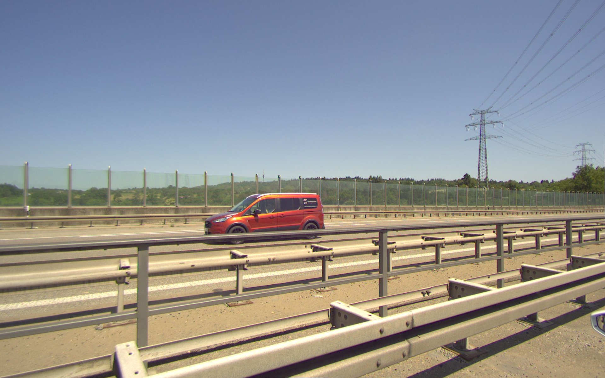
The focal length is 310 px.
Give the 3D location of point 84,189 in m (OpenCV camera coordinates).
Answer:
(-13.59, -0.12, 19.13)

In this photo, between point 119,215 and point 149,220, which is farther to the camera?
point 149,220

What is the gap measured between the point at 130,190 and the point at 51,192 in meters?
4.04

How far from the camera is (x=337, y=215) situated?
13294 mm

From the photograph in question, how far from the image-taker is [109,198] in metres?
19.7

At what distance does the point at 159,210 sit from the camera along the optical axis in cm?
2100

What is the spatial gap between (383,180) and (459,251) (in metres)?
23.7

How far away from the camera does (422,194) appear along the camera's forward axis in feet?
114

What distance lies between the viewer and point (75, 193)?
18.8 meters

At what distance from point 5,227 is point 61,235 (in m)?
5.88

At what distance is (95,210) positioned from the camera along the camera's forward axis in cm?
1917

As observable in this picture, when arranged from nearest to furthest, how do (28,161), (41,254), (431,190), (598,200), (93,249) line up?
1. (41,254)
2. (93,249)
3. (28,161)
4. (431,190)
5. (598,200)

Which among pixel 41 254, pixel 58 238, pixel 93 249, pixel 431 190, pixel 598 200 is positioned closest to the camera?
pixel 41 254

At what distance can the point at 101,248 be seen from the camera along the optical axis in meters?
9.54

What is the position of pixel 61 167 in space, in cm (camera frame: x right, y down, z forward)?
(-1447, -137, 1847)

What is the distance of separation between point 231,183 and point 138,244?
1362 cm

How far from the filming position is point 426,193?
35295 mm

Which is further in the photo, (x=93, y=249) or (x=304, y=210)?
(x=304, y=210)

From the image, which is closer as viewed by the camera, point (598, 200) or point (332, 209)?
point (332, 209)

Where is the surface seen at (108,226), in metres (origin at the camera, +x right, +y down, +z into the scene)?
(-11.28, 1.97, 17.86)

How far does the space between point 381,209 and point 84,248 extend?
24940 millimetres

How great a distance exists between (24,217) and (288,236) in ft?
49.5

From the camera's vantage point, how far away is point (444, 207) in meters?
36.7
